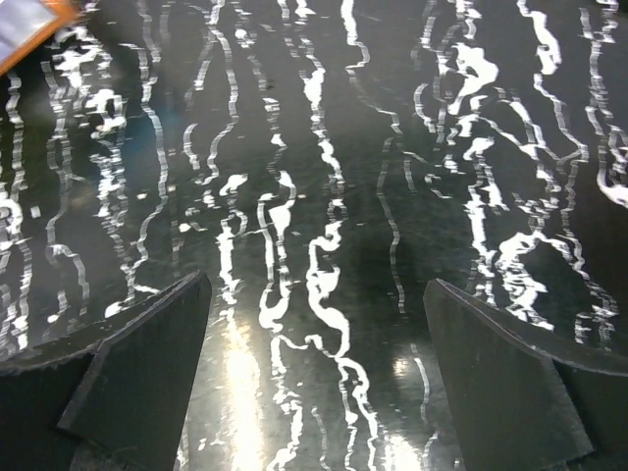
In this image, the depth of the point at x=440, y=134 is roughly 29.0 centimetres.
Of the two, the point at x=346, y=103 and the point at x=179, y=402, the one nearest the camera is the point at x=179, y=402.
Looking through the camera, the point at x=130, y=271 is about 31.3 centimetres away.
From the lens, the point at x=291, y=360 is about 28.4 centimetres away.
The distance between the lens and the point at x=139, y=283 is 31.0 centimetres.
